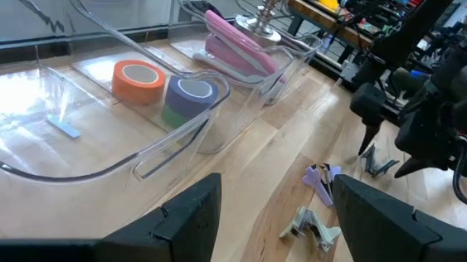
Input: Turn this picture through a full turn: is the orange tape roll then on the left or right of it?
Output: Left
Input: Camera's-eye view: which sideways move, right or left, would carry the gripper clear of the pink stapler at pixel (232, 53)?
Output: Right
Input: Would you be wrong to say the orange tape roll is in neither the centre nor the left of the picture?
Output: Yes
